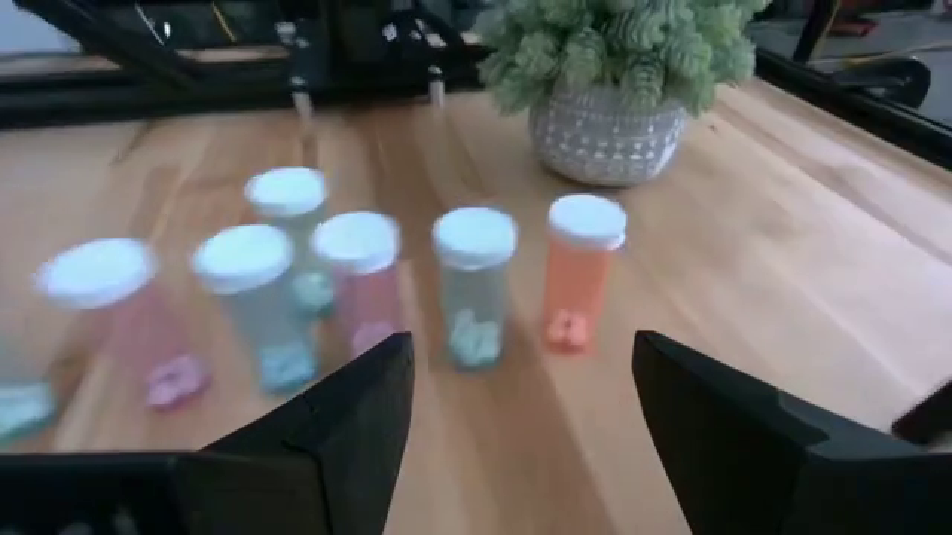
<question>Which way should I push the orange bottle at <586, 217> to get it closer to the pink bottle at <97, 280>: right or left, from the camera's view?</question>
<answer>Left.</answer>
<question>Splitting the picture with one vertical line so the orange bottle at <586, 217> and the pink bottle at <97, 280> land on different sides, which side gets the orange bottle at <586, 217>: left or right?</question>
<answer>Right.</answer>
